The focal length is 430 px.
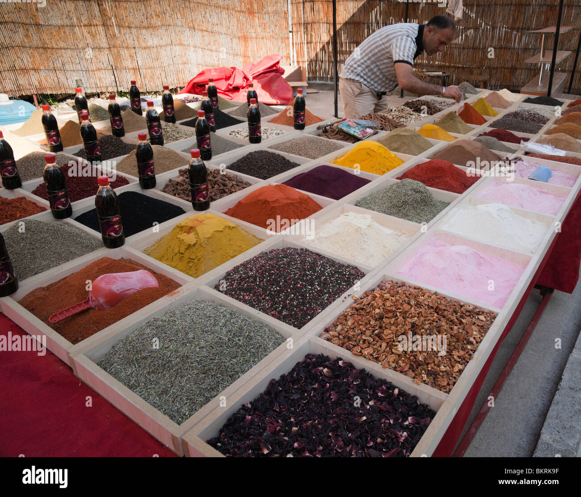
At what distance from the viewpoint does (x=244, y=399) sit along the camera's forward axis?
125cm

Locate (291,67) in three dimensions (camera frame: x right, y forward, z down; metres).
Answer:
(0.01, 8.14, -3.45)

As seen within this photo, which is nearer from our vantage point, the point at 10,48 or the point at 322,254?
the point at 322,254

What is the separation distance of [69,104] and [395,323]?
6346 millimetres

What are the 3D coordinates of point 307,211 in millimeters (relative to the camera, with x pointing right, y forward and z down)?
(94, 2334, -201)

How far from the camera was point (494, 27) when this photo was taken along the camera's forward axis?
767cm

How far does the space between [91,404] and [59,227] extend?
1094mm

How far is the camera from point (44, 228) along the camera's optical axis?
2.03m

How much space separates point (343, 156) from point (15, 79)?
5.21 m

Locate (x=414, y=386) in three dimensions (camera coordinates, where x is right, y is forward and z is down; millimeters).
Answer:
(373, 1285, 416)

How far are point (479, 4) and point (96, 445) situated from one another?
356 inches

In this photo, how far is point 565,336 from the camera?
8.56 feet

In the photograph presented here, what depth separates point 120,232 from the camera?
197 cm

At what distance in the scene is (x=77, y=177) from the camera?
9.05 feet

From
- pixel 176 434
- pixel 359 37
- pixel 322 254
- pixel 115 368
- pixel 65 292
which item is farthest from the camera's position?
pixel 359 37

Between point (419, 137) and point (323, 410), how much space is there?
267cm

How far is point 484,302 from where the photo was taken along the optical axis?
1708 millimetres

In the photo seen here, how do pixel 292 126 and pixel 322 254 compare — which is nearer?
pixel 322 254

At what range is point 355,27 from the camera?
8.73 m

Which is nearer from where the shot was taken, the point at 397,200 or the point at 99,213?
the point at 99,213

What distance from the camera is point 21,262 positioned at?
1.86m

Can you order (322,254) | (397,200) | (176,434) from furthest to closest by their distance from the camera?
(397,200) → (322,254) → (176,434)

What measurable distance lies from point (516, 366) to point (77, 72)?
269 inches
